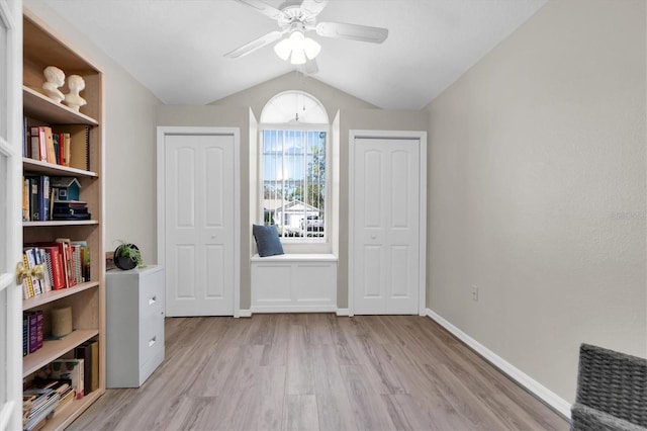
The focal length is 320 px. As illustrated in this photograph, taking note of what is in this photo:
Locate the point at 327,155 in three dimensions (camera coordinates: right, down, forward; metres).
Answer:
(0.05, -0.83, 4.33)

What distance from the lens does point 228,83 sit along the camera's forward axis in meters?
3.78

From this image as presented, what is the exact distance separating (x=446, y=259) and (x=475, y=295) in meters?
0.60

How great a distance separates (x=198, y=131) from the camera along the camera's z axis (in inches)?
140

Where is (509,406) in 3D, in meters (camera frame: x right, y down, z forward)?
(1.13, 1.16, 1.92)

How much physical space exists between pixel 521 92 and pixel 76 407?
137 inches

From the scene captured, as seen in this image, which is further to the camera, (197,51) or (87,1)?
(197,51)

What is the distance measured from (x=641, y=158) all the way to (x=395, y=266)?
249 centimetres

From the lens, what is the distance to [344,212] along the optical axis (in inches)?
145

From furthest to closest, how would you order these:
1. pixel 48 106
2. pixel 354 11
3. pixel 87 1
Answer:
pixel 354 11 → pixel 87 1 → pixel 48 106

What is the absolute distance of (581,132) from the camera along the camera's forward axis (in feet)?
5.78

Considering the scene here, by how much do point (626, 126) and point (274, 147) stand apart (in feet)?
11.6

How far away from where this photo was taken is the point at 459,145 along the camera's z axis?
9.99ft

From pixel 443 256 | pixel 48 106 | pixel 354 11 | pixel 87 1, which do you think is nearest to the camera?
pixel 48 106

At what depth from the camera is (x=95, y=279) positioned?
198 cm

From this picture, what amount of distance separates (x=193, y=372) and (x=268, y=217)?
228cm

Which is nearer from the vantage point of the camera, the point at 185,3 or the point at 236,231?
the point at 185,3

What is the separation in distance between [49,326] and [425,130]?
3.77m

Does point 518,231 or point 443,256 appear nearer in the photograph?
point 518,231

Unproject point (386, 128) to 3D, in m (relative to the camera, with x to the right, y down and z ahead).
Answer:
(0.74, -1.01, 3.67)

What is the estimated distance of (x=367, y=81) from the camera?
364cm

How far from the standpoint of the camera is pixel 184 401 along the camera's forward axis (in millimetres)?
1968

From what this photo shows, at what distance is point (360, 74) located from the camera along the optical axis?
355 cm
